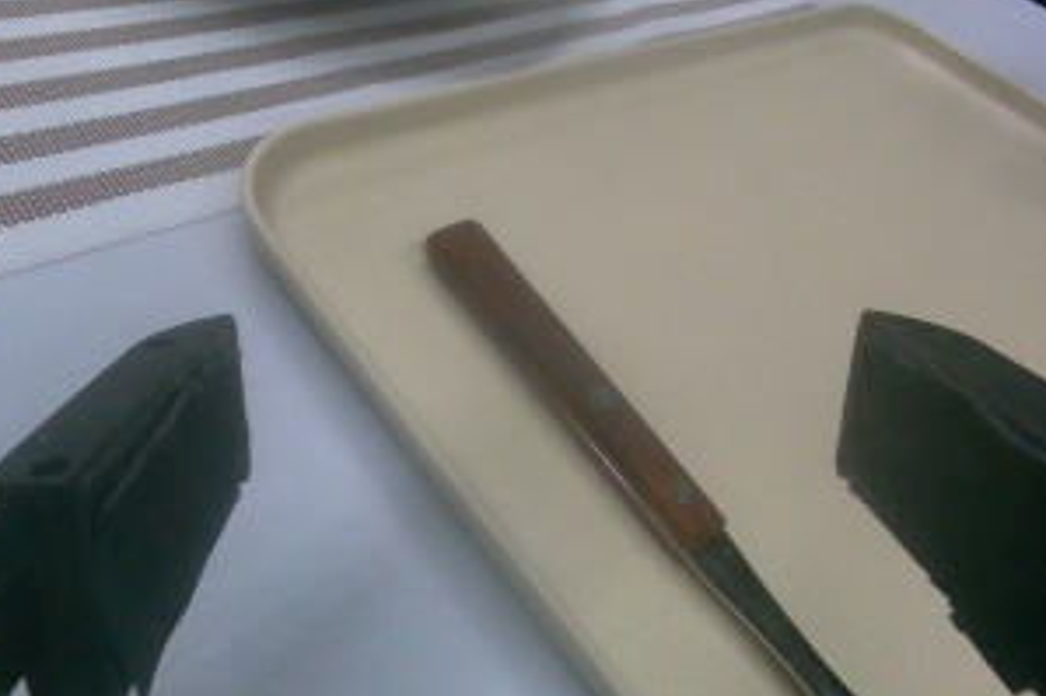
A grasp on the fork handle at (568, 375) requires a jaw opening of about 0.016 metres.
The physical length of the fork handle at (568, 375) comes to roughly 0.102 metres.
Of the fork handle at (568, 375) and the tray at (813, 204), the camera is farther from the tray.
